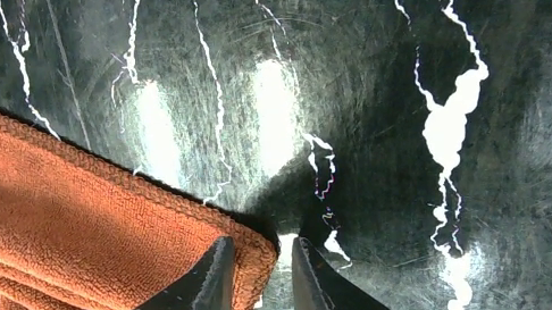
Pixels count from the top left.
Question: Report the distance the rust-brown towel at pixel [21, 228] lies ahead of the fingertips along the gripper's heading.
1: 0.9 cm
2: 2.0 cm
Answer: 2

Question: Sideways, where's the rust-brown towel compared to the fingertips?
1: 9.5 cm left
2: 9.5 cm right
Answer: 1

